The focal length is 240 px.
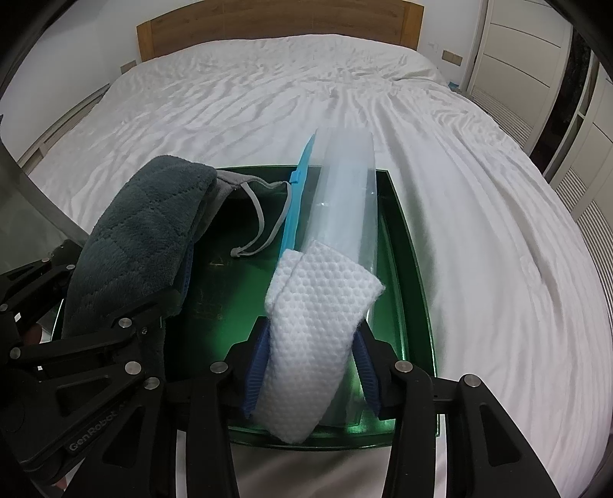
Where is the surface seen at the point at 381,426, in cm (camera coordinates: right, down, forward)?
(4.2, 10.0, 11.8)

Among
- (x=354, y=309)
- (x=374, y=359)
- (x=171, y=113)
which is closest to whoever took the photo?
(x=374, y=359)

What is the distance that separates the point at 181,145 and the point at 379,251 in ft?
1.05

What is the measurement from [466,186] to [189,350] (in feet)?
1.09

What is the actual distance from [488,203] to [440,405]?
0.889 feet

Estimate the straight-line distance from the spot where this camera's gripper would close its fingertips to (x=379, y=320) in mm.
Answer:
58

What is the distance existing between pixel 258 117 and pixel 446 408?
422 millimetres

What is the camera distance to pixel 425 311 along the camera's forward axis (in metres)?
0.14

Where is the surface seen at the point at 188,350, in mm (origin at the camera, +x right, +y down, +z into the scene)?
(-89, 62, 146)

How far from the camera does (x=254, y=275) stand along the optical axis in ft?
0.61

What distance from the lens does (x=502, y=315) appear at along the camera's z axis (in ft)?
0.53

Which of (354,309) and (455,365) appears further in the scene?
(455,365)

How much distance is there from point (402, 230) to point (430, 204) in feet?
0.22

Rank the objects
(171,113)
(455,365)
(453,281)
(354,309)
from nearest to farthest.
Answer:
(354,309) < (455,365) < (453,281) < (171,113)

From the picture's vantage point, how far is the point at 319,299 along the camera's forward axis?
0.11 m

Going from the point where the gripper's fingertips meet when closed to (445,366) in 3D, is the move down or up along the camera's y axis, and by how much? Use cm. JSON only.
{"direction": "down", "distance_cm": 3.7}

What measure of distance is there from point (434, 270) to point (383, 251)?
0.154 feet

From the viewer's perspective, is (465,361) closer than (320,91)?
Yes

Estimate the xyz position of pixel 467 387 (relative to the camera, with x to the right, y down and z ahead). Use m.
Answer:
(0.053, 0.042, 0.062)

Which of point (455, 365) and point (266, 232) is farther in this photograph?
point (266, 232)

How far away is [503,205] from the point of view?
23.9 cm

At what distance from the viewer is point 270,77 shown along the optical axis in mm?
526

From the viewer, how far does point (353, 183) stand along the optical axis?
0.648 feet

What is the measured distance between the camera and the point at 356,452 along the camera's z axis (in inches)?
4.48

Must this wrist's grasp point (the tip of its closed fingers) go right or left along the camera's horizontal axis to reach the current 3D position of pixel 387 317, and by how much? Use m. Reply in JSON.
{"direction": "right", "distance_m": 0.052}

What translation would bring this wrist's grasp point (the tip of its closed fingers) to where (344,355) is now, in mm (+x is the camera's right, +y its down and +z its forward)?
(13, 6, -24)

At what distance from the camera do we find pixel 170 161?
142mm
